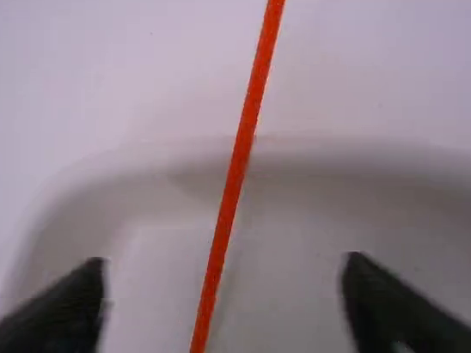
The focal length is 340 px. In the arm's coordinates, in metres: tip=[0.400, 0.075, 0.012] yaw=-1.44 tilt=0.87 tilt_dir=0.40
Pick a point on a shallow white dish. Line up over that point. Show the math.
Shallow white dish: pixel (412, 206)
Going straight down, the gripper lands at: (264, 276)
Error right in the picture ≈ 0.060 m
Error up in the picture ≈ 0.024 m
Picture right, in the arm's axes = (cos(yaw), sin(yaw)) = (cos(-1.44), sin(-1.44)) = (0.130, -0.991)
Picture up, in the arm's axes = (-sin(yaw), cos(yaw)) = (0.991, 0.130)
Move = error right × picture right + error up × picture up = 0.060 × (0.130, -0.991) + 0.024 × (0.991, 0.130) = (0.032, -0.056) m
Target = tip + move = (0.400, 0.075) + (0.032, -0.056) = (0.432, 0.019) m
Length of the move = √(0.032² + (-0.056)²) = 0.064 m
Lined up to begin with (within 0.02 m)? 0.064 ≥ 0.02, so no
